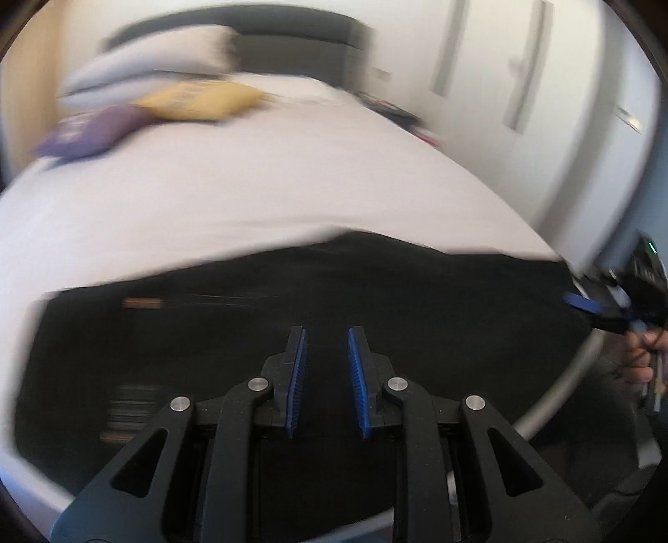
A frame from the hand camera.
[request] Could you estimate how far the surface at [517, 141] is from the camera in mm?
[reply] About 1126 millimetres.
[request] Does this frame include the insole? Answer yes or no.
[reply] No.
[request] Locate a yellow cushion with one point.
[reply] [201, 100]
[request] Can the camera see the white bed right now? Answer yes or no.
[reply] Yes.
